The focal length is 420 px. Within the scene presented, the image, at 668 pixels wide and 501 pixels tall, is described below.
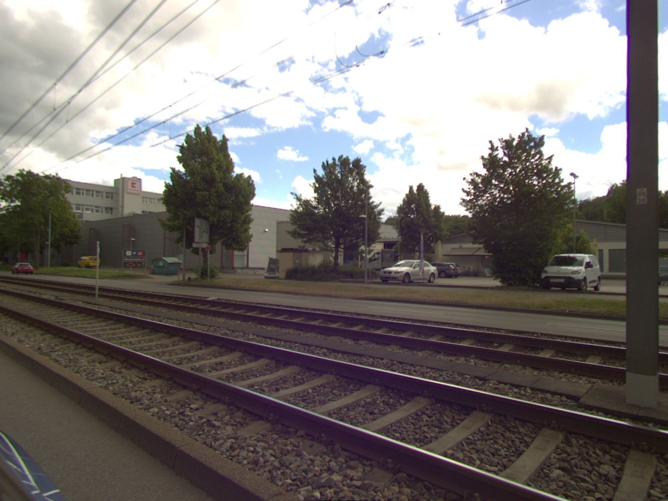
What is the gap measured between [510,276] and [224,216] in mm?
20353

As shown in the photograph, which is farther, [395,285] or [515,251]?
[395,285]

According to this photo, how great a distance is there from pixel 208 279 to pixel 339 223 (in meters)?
11.7

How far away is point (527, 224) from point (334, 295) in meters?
10.2

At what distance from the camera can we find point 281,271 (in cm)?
3548

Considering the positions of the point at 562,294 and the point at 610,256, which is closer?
the point at 562,294

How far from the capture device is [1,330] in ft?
27.4

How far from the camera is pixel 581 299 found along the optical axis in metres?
14.9

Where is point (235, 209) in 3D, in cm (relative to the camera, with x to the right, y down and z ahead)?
(-759, -305, 3247)

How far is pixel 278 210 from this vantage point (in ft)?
209

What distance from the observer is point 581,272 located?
60.7ft

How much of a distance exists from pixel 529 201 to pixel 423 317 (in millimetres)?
11176

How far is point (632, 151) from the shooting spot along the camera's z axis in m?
3.94

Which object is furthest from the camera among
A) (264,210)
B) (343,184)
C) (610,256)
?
(264,210)

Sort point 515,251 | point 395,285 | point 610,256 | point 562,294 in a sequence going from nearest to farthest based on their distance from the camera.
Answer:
1. point 562,294
2. point 515,251
3. point 395,285
4. point 610,256

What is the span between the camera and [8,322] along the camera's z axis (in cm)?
982

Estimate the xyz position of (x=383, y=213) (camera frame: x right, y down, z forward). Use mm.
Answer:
(3787, -2764, 31486)

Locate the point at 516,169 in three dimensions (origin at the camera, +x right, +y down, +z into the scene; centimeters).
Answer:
(952, -412, 2140)

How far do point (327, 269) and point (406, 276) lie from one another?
644 centimetres

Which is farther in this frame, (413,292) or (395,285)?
(395,285)

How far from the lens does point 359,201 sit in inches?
1118

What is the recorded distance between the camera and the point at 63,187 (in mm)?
65174

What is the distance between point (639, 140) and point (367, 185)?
21.8m
